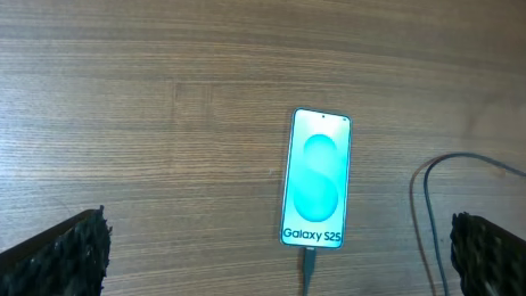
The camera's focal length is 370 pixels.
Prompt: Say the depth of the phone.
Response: around 40.7 cm

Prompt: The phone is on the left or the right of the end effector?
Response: right

